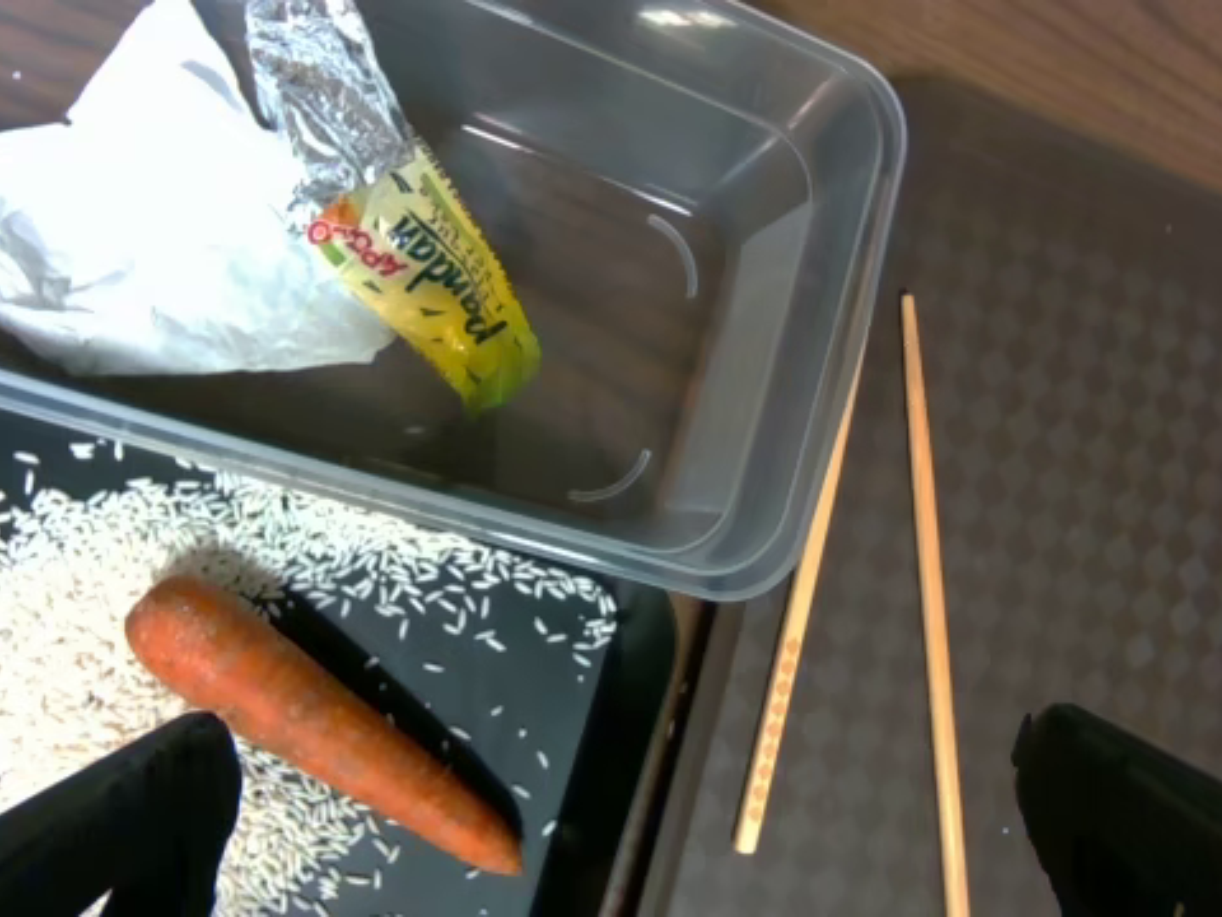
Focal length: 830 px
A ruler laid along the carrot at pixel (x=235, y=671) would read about 13.0 centimetres.
